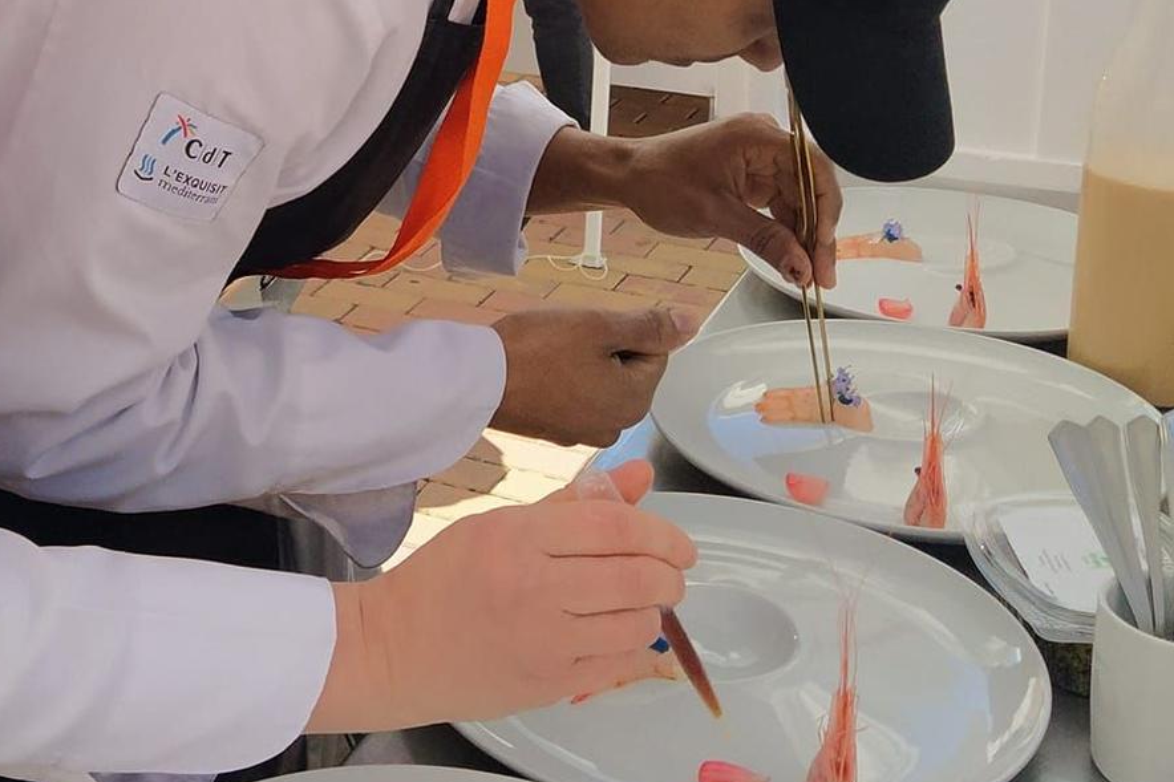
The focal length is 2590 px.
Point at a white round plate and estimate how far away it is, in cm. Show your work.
Pixel: (789, 677)
Edges: (460, 725), (1039, 656)
Apparent size = sqrt((1039 - 460)^2 + (725 - 656)^2) = 583 px
Real size: about 28.0 cm
Depth = focal length * real size / apparent size = 2590 * 28.0 / 583 = 124.4 cm
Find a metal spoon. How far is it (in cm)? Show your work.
Pixel: (1148, 513)
Edges: (1140, 417), (1161, 635)
Apparent size = sqrt((1161 - 1140)^2 + (635 - 417)^2) = 219 px
Real size: about 10.1 cm
Depth = focal length * real size / apparent size = 2590 * 10.1 / 219 = 119.4 cm
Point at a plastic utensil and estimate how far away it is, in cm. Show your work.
Pixel: (1100, 505)
Edges: (1068, 417), (1148, 629)
Apparent size = sqrt((1148 - 1068)^2 + (629 - 417)^2) = 227 px
Real size: about 10.5 cm
Depth = focal length * real size / apparent size = 2590 * 10.5 / 227 = 119.8 cm
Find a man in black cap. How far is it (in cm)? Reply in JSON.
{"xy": [316, 82], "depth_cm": 123.7}
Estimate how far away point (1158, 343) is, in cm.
158.7
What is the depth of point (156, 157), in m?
1.211
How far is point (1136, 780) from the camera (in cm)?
115.9
